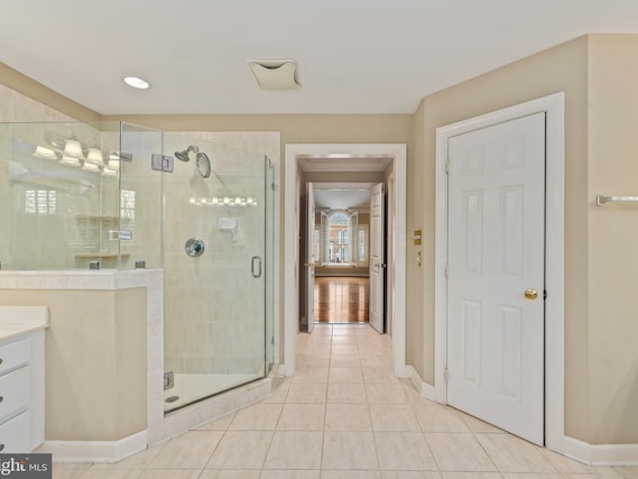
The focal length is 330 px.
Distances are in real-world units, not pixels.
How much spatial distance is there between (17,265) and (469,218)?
10.1 ft

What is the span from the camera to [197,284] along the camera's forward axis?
293 cm

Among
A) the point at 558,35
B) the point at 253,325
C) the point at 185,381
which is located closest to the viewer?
the point at 558,35

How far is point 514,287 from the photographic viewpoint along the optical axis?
2.10 m

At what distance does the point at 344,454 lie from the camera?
6.43 ft

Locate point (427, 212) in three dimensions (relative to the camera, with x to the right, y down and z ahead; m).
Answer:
(0.89, -0.22, 2.67)

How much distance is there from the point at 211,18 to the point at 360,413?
2688mm

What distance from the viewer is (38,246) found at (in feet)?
7.82

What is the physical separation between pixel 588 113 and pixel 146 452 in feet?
10.6

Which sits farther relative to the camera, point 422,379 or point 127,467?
point 422,379

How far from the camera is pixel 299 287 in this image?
4817mm

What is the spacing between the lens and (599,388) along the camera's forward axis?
6.00 feet

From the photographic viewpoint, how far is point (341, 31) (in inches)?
74.2

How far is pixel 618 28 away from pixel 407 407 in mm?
2738

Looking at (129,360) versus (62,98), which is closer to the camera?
(129,360)

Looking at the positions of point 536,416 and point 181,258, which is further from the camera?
point 181,258

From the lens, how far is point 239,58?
7.24 feet

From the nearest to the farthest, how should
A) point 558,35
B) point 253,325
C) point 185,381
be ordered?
point 558,35
point 185,381
point 253,325

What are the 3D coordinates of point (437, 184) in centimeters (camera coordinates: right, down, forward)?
(93, -43, 256)

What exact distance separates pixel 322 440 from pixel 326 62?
2.45 meters

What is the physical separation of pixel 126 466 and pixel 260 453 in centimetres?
73

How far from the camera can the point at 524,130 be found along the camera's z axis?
6.77 ft

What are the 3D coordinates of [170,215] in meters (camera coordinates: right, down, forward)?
(-1.16, -0.19, 2.68)
